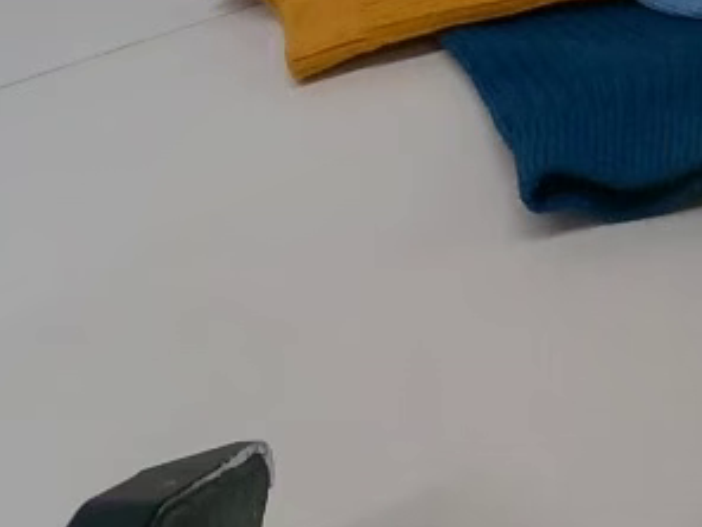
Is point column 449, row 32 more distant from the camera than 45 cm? No.
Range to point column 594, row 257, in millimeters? 147
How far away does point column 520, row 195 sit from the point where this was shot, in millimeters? 164
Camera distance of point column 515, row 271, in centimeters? 15
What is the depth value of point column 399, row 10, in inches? 9
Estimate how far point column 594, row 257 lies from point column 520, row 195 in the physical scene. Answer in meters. 0.02
